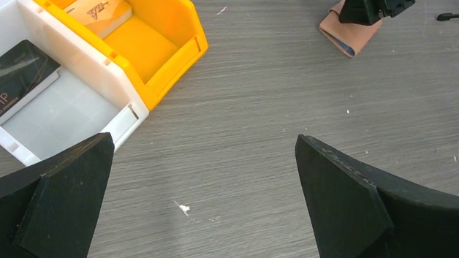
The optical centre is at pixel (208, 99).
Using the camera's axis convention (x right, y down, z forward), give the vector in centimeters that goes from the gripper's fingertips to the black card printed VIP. (-21.5, -3.9, 18.7)
